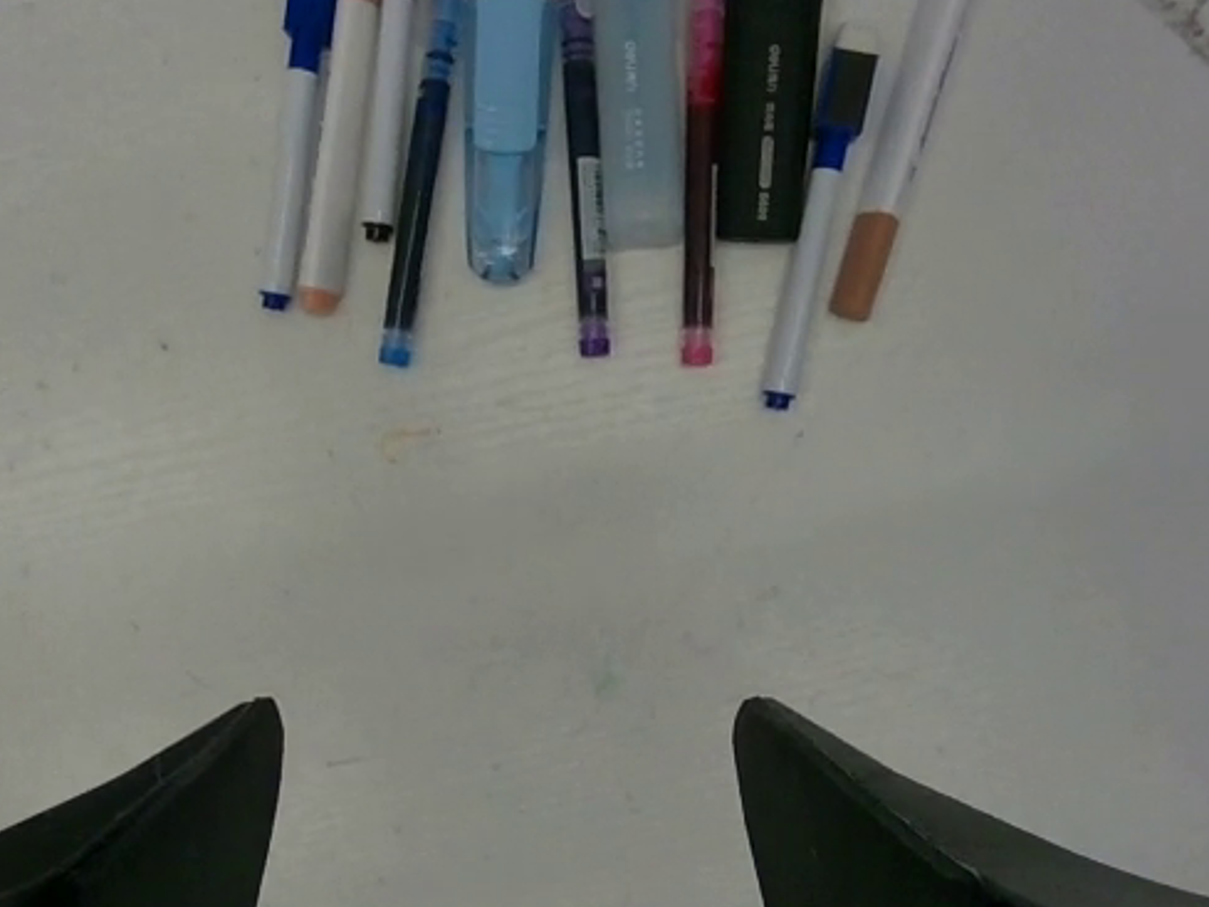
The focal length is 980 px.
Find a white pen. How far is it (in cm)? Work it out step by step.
Location: (851, 70)
Edge pixels: (770, 409), (862, 29)
Size in pixels = √((862 − 770)² + (409 − 29)²) = 391 px
Actual size ≈ 11.2 cm
Depth = focal length × actual size ÷ size in pixels = 980 × 11.2 ÷ 391 = 28.1 cm
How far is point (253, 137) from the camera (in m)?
0.30
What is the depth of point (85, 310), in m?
0.31
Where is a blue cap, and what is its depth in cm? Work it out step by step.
Location: (510, 8)
Edge pixels: (468, 130), (545, 131)
Size in pixels = √((545 − 468)² + (131 − 130)²) = 77 px
Actual size ≈ 2.3 cm
Depth = focal length × actual size ÷ size in pixels = 980 × 2.3 ÷ 77 = 29.3 cm
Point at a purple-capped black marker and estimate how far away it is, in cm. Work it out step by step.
Location: (762, 77)
Edge pixels: (723, 94), (814, 99)
Size in pixels = √((814 − 723)² + (99 − 94)²) = 91 px
Actual size ≈ 2.6 cm
Depth = focal length × actual size ÷ size in pixels = 980 × 2.6 ÷ 91 = 28.0 cm
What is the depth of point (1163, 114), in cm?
28.4
